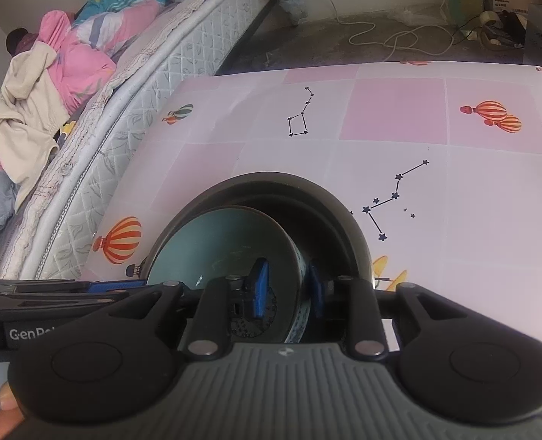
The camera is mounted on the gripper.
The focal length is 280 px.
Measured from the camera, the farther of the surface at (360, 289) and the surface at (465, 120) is the surface at (465, 120).
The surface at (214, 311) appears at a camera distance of 3.0 inches.
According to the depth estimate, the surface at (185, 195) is 11.8 inches from the camera.
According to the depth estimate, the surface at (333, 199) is 6.2 inches from the camera.
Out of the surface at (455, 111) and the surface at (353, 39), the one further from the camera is the surface at (353, 39).
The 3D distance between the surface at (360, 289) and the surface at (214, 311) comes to 1.8 inches.
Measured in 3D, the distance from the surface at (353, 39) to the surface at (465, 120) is 47.8 inches.
